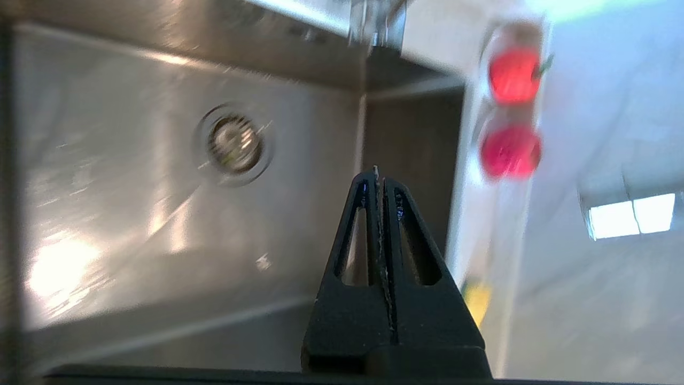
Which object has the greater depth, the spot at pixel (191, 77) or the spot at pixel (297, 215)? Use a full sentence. As for the spot at pixel (191, 77) and the spot at pixel (297, 215), the farther away is the spot at pixel (297, 215).
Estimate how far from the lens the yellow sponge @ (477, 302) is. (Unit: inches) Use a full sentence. The depth at the yellow sponge @ (477, 302) is 21.6 inches.
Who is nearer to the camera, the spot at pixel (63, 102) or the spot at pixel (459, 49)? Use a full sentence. Weighing the spot at pixel (63, 102) against the spot at pixel (459, 49) for camera distance, the nearer is the spot at pixel (63, 102).
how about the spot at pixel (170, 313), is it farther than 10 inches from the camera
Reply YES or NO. YES
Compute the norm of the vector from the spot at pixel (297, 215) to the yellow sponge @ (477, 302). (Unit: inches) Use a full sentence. Going straight from the spot at pixel (297, 215) to the yellow sponge @ (477, 302) covers 12.6 inches.
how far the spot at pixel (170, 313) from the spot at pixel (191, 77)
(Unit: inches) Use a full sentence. The actual distance between the spot at pixel (170, 313) and the spot at pixel (191, 77) is close to 12.5 inches.
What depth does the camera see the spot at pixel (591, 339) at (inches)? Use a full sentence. Looking through the camera, the spot at pixel (591, 339) is about 19.3 inches away.
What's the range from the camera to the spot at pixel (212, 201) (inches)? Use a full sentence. Measured from the camera, the spot at pixel (212, 201) is 19.2 inches away.
